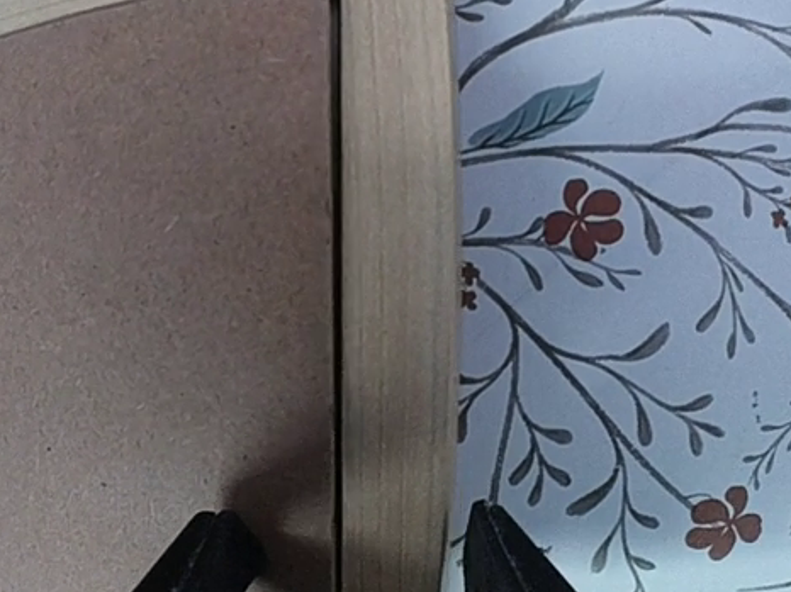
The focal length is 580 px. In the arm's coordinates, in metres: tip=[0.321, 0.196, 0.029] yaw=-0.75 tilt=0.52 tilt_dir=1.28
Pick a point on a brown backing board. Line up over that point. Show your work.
Brown backing board: at (63, 260)
Spot straight below the gripper: (357, 521)
Gap right in the image ≈ -0.061 m
Gap up in the image ≈ 0.051 m
Image right, in the arm's axes = (cos(yaw), sin(yaw)) = (cos(-0.75), sin(-0.75)) = (0.732, -0.682)
Image up, in the arm's axes = (-sin(yaw), cos(yaw)) = (0.682, 0.732)
Move = gap right · image right + gap up · image up = -0.061 · (0.732, -0.682) + 0.051 · (0.682, 0.732) = (-0.010, 0.079) m
Goal = tip + move = (0.321, 0.196) + (-0.010, 0.079) = (0.311, 0.275) m
Distance to move = √((-0.010)² + 0.079²) = 0.080 m
Lined up before moving (within 0.02 m)? 0.080 ≥ 0.02, so no
